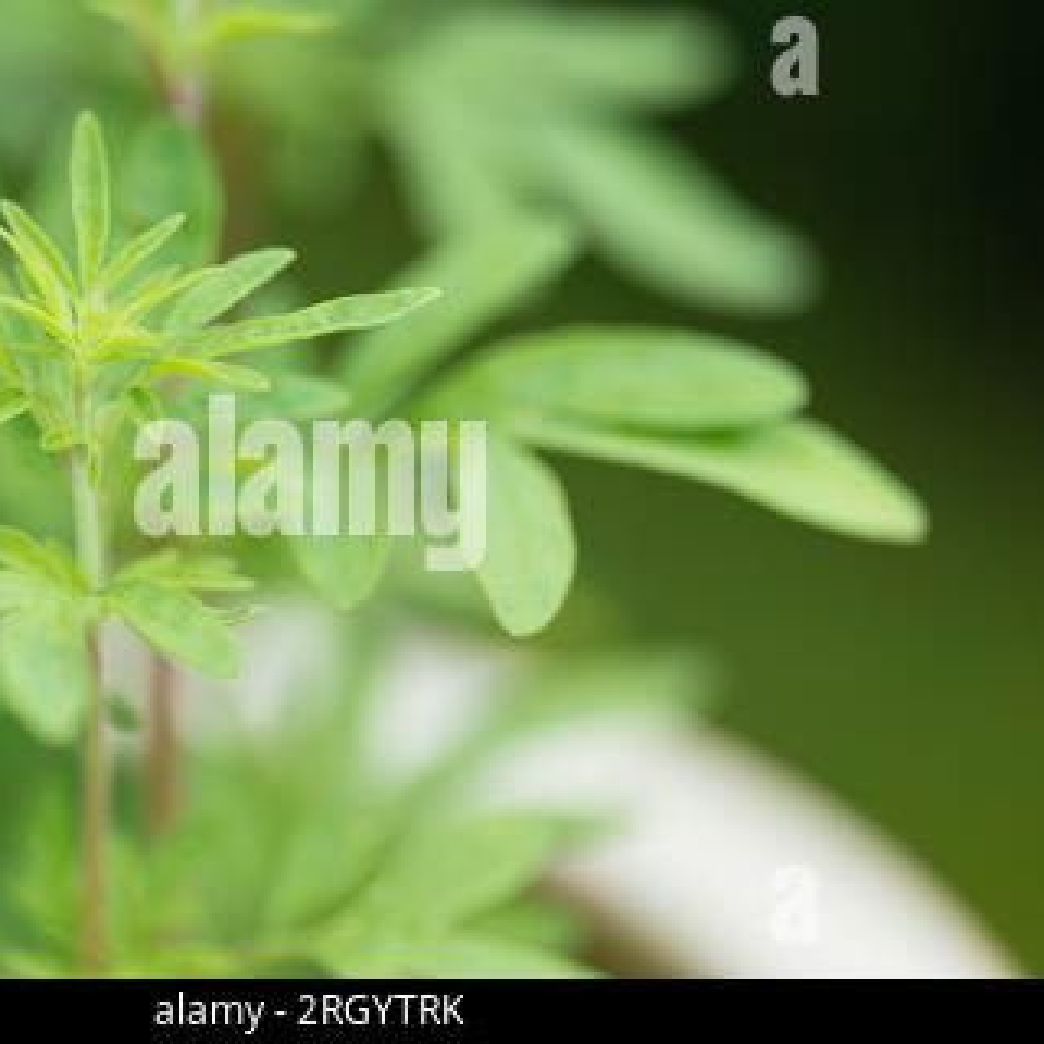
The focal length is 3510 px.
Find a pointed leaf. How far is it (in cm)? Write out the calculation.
Pixel: (634, 380)
Endpoints: (455, 380), (807, 389)
Size in pixels = √((807 - 455)² + (389 - 380)²) = 352 px
Actual size ≈ 3.5 cm
Distance from the camera = focal length × actual size / size in pixels = 3510 × 3.5 / 352 = 34.9 cm
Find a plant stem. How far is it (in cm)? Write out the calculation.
Pixel: (92, 732)
Endpoints: (79, 458), (99, 967)
Size in pixels = √((99 - 79)² + (967 - 458)²) = 509 px
Actual size ≈ 4.4 cm
Distance from the camera = focal length × actual size / size in pixels = 3510 × 4.4 / 509 = 30.3 cm
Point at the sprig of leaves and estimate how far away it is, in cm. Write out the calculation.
Pixel: (76, 402)
Endpoints: (76, 729), (83, 115)
Size in pixels = √((83 - 76)² + (729 - 115)²) = 614 px
Actual size ≈ 5.2 cm
Distance from the camera = focal length × actual size / size in pixels = 3510 × 5.2 / 614 = 29.7 cm
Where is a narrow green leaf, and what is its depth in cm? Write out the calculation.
Pixel: (765, 471)
Endpoints: (520, 425), (924, 510)
Size in pixels = √((924 - 520)² + (510 - 425)²) = 413 px
Actual size ≈ 4.0 cm
Distance from the camera = focal length × actual size / size in pixels = 3510 × 4.0 / 413 = 34.0 cm
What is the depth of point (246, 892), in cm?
39.6
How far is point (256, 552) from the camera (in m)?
0.375
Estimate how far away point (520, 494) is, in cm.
32.1
